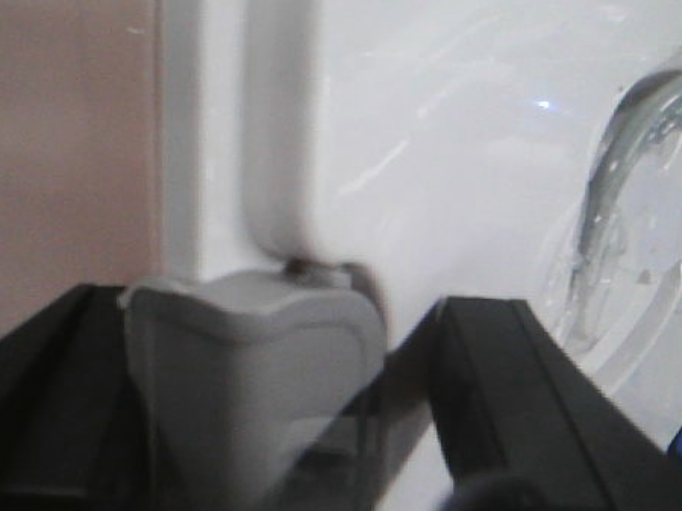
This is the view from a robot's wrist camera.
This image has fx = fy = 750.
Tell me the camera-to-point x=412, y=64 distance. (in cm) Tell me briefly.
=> Close to 10.1 cm.
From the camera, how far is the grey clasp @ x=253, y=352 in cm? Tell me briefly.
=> 8.8 cm from the camera.
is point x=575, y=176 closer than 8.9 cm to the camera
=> Nope.
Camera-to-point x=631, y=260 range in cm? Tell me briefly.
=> It's 19.0 cm away.
